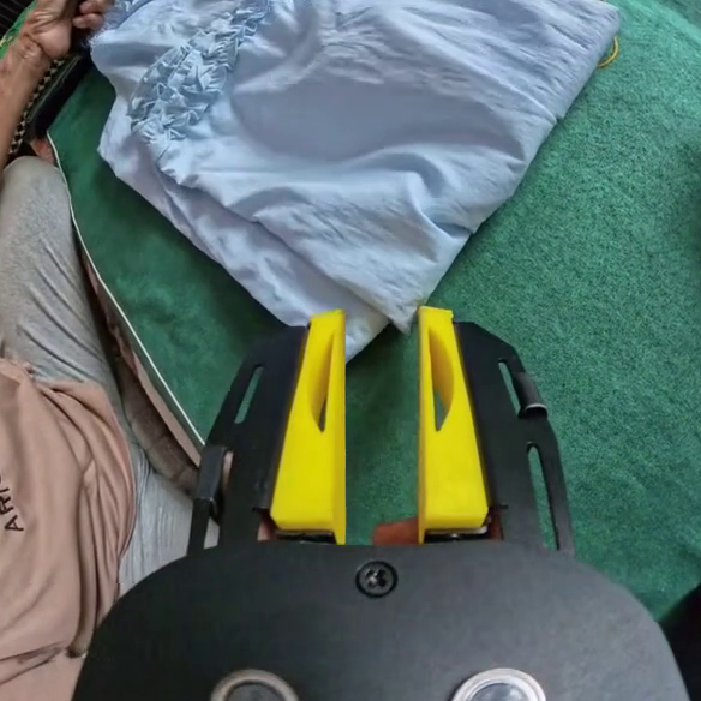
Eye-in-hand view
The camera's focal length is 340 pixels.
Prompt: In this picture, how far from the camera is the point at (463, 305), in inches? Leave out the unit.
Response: 8.7

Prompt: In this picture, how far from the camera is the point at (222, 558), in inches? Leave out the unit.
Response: 2.0

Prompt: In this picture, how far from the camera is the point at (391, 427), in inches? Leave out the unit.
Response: 9.2

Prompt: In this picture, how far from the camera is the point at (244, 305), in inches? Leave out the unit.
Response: 11.3

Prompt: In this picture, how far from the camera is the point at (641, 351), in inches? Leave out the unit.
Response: 6.8

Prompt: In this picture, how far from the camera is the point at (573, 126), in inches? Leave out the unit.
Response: 7.4

